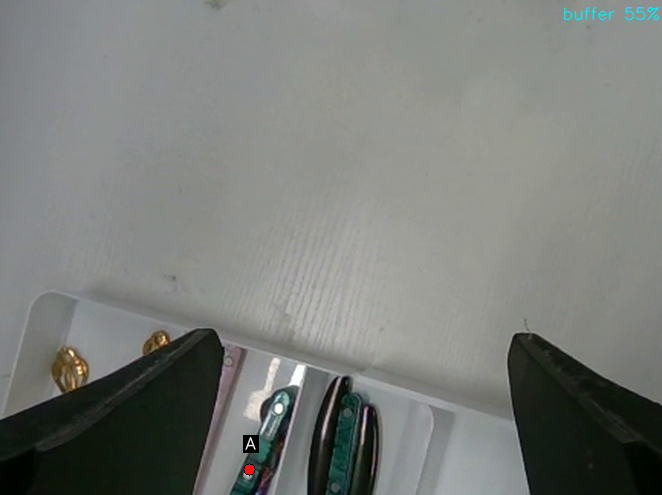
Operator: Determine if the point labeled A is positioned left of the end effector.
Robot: Yes
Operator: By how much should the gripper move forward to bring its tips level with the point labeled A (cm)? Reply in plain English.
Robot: The remaining forward travel before the fingers are even with the point labeled A is 6 cm.
